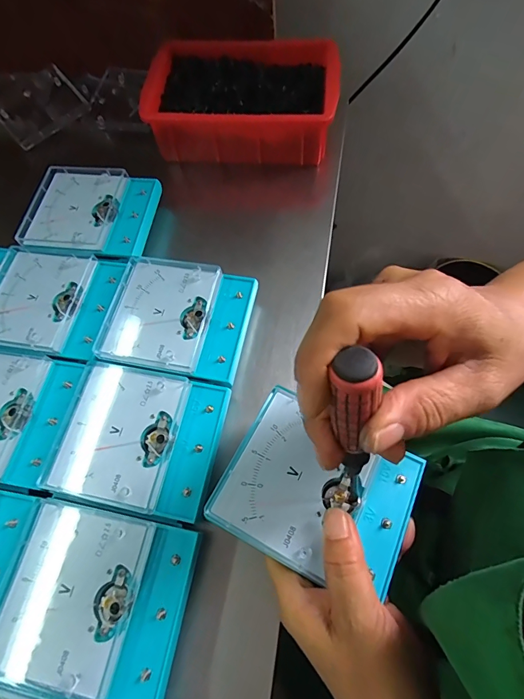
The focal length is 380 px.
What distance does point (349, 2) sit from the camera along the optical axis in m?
0.606

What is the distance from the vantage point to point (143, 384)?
11.64 inches

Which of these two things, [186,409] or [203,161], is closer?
[186,409]

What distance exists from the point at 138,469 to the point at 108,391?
0.066 meters

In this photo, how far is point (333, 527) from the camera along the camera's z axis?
0.215m

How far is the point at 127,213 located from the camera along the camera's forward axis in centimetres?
37.5

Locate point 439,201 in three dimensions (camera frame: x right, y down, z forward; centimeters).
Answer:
(36.7, -30.6, 79.2)

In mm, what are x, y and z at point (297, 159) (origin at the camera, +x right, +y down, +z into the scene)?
(40, -210, 424)

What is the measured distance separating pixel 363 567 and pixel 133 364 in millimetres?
212

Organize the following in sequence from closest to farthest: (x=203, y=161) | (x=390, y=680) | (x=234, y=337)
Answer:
(x=390, y=680), (x=234, y=337), (x=203, y=161)

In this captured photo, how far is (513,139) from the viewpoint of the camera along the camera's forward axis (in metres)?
0.654

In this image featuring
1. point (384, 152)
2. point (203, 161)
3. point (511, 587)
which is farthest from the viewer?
point (384, 152)

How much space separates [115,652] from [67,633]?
0.032 meters

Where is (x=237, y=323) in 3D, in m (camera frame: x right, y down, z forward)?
(-0.020, -0.022, 0.321)

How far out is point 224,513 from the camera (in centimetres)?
23.2

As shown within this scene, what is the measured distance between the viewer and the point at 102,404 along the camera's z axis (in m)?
0.293

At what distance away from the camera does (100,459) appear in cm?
27.5

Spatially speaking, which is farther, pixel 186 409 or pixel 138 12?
pixel 138 12

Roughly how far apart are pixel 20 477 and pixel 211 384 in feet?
0.493

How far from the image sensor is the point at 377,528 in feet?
0.770

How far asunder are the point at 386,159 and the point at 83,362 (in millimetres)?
684

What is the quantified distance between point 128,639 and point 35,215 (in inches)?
14.42

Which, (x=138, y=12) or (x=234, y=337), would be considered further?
(x=138, y=12)
